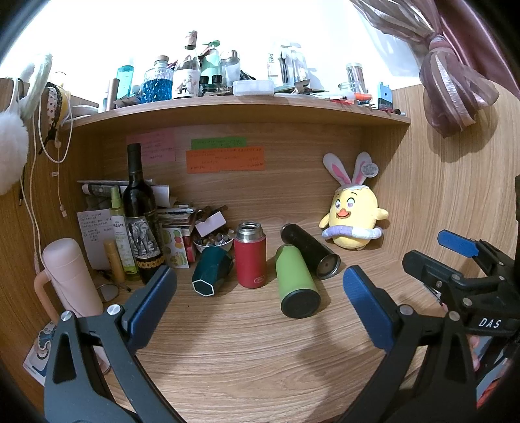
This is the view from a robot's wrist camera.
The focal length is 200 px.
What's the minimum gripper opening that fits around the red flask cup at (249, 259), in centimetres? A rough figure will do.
I'd say 6 cm.

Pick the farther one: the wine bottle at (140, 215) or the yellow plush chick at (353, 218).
The yellow plush chick is farther.

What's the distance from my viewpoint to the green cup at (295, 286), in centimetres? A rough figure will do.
About 29 cm from the camera.

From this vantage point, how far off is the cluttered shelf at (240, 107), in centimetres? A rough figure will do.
Estimated at 31 cm.

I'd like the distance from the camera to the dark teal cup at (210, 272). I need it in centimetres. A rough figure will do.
Estimated at 35 cm.

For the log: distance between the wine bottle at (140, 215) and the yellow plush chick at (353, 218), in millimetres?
479 mm or so.

